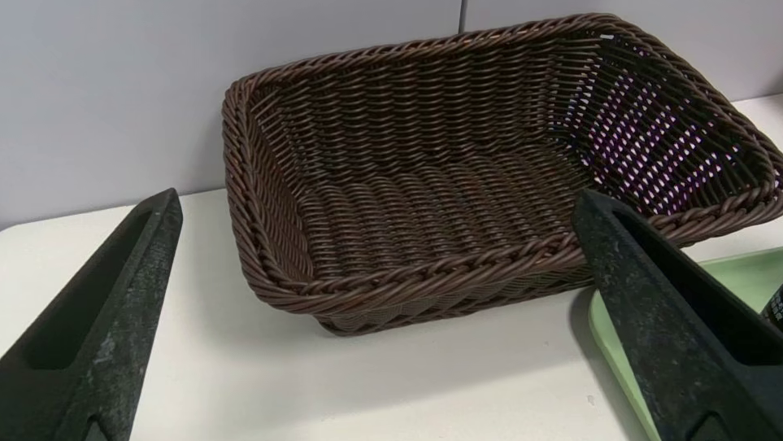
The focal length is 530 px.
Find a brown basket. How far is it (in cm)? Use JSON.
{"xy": [419, 148], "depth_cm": 41.6}
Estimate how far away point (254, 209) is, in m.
0.286
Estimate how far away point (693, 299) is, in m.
0.087
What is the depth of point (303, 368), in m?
0.329
